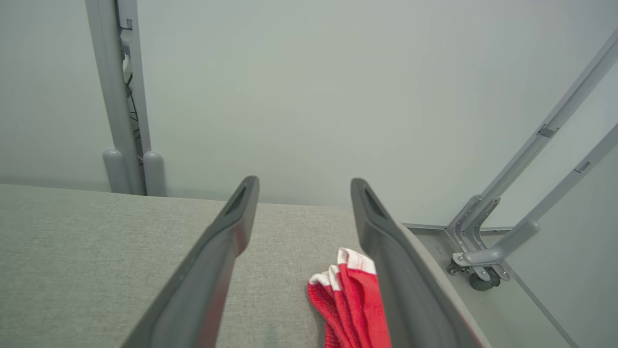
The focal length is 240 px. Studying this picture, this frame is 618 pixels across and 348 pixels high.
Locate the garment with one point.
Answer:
(355, 299)

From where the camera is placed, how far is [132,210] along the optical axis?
277mm

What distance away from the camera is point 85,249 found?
216 mm

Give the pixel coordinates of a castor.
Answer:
(483,276)

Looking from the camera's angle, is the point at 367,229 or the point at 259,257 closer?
the point at 367,229

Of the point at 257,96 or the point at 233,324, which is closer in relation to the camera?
the point at 233,324

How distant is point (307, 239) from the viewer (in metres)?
0.298

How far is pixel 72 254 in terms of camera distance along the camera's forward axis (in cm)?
20.9

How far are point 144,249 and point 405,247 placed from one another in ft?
0.850

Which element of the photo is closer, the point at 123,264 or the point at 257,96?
the point at 123,264

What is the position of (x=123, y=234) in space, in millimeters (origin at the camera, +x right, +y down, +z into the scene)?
(-196, 64, 242)

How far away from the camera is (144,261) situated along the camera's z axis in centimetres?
22.2

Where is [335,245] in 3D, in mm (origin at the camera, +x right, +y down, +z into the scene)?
(33, 91, 300)

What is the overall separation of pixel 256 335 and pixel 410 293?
0.180 meters

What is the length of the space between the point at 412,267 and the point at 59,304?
260 millimetres

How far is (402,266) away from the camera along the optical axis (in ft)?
0.220

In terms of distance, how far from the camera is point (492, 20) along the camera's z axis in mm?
416

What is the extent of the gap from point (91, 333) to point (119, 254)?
0.074 meters

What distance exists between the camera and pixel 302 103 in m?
0.457
